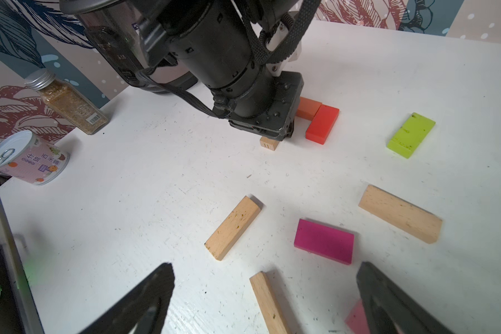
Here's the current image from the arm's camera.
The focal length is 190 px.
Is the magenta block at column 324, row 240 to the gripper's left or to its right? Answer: Right
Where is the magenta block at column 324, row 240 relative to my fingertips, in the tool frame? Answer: Right 63 mm, down 73 mm, forward 88 mm
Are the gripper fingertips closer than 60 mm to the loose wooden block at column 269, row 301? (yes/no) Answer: No
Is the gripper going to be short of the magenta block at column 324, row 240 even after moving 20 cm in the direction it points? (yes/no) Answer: No
